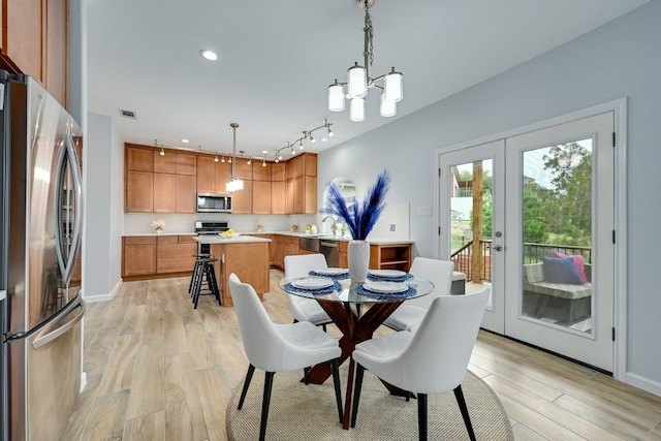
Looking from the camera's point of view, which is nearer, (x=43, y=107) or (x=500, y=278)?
(x=43, y=107)

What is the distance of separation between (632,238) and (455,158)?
5.49 feet

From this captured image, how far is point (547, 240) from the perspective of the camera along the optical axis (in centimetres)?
258

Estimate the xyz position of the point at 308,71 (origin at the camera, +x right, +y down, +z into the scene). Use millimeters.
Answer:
(-215, -1441, 2828)

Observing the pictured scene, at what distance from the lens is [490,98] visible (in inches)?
117

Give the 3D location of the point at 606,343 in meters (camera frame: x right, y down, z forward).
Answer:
(2.07, 0.92, 2.19)

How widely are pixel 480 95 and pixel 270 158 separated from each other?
4.77m

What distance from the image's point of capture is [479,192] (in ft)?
10.2

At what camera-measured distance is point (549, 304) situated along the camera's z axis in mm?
2566

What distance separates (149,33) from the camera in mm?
2234

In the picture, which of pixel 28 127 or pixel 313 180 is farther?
pixel 313 180

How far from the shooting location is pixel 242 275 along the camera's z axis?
396 cm

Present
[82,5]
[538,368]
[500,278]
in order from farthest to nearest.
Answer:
[500,278] → [538,368] → [82,5]

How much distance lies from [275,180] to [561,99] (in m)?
5.70

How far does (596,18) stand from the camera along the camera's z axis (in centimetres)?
211

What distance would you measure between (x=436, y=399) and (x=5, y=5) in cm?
286

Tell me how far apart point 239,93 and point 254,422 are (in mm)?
3120

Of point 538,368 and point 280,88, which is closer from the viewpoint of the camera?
point 538,368

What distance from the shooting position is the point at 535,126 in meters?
2.60

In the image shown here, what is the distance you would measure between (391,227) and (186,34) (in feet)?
10.8

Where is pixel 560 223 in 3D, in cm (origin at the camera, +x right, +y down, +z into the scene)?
(197, 3, 250)

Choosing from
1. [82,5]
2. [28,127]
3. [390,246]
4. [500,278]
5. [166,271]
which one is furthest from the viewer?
[166,271]

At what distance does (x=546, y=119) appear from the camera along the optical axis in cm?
253
